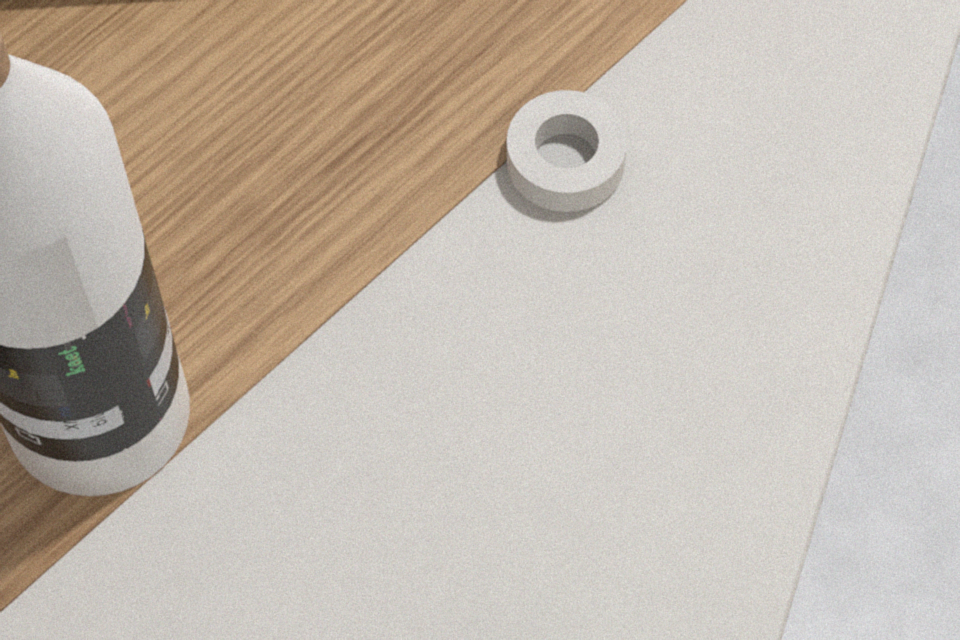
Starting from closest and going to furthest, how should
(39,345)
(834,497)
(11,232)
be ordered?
(11,232) < (39,345) < (834,497)

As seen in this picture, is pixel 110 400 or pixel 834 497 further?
pixel 834 497

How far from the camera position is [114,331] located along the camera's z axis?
95.4cm

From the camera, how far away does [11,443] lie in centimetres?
106.3

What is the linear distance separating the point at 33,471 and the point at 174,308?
109 mm

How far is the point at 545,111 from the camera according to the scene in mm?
1148

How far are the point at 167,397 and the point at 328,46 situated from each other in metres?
0.24

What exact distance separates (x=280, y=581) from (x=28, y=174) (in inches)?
11.01

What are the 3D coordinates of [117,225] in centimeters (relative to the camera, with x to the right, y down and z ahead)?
(-14.4, -3.8, 90.6)

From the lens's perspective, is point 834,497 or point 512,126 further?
point 834,497

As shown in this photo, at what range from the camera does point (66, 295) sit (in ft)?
2.98

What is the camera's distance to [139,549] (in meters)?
1.06

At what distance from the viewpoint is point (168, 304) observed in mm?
1121

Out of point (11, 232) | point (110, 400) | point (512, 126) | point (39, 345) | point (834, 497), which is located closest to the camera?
point (11, 232)

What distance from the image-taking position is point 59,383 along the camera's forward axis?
96.7 cm

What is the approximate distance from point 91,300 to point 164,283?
0.673ft

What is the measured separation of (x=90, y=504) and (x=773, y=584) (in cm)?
32.1

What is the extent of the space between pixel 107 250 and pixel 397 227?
0.26 m

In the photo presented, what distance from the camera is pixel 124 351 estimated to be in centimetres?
97.2

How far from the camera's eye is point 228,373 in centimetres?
110.3

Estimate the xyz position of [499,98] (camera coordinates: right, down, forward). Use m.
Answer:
(0.010, -0.114, 1.174)

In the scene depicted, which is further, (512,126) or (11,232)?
(512,126)

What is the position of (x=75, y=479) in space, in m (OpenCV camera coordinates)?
(-0.187, 0.074, 1.058)
